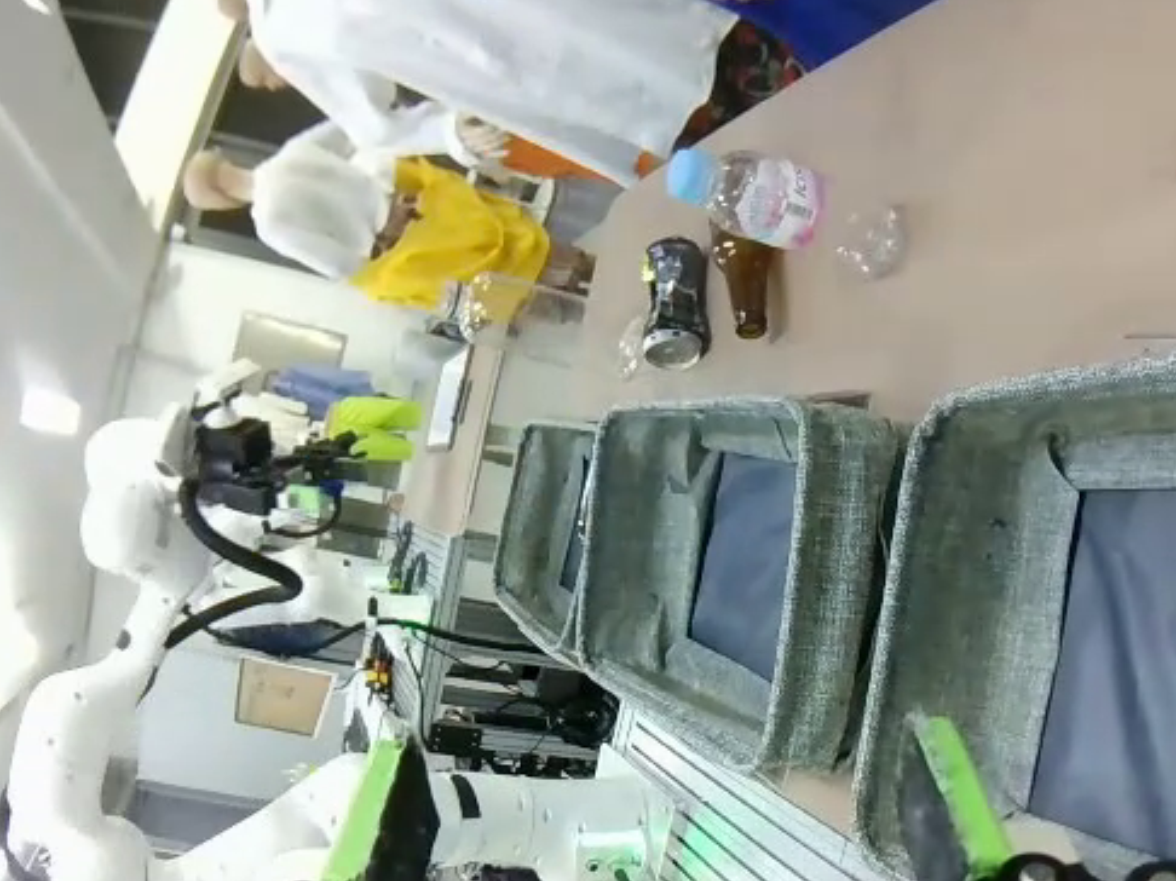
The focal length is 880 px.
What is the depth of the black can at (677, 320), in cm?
88.7
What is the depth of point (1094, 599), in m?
0.375
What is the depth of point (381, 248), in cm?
244.5
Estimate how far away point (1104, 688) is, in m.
0.360
